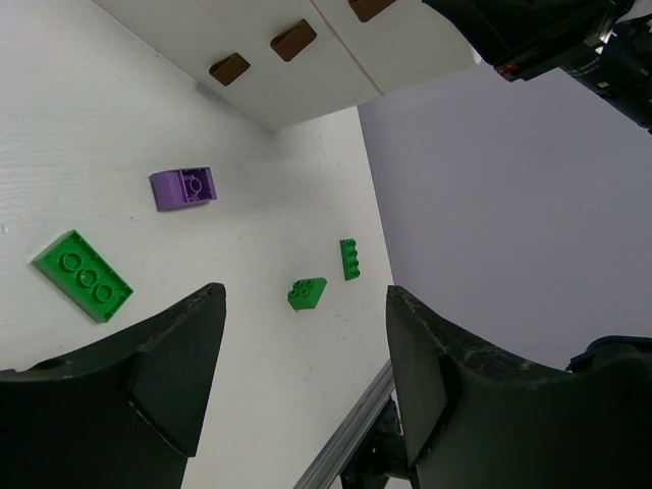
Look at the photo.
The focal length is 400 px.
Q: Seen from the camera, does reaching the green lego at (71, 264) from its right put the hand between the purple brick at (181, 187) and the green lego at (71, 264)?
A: Yes
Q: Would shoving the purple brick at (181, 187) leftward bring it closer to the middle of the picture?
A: No
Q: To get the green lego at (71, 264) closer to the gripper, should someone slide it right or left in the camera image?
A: Right
